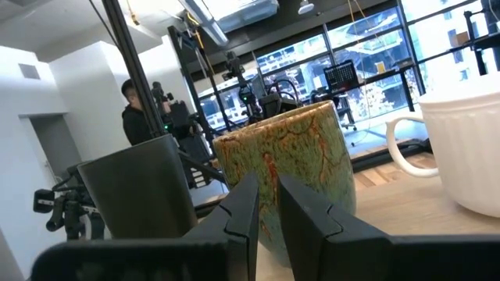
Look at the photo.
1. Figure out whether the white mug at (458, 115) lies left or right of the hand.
right
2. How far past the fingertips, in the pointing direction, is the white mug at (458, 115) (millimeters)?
67 millimeters
